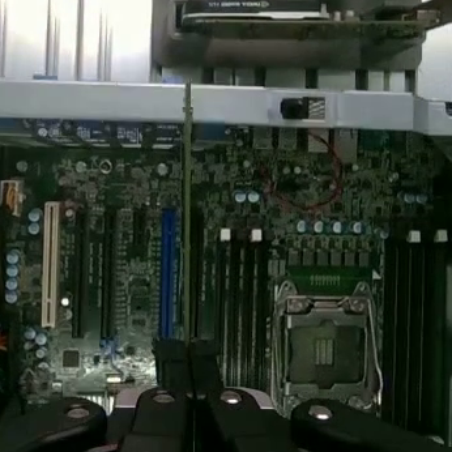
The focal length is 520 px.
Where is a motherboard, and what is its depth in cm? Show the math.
Position in the image: (254, 256)
Endpoints: (5, 262), (384, 272)
Apparent size = sqrt((384 - 5)**2 + (272 - 262)**2) = 379 px
Actual size ~ 27.2 cm
Distance from the camera = focal length * actual size / apparent size = 520 * 27.2 / 379 = 37.3 cm
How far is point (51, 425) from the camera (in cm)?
9.4
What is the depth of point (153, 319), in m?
0.367
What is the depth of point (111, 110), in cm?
21.9
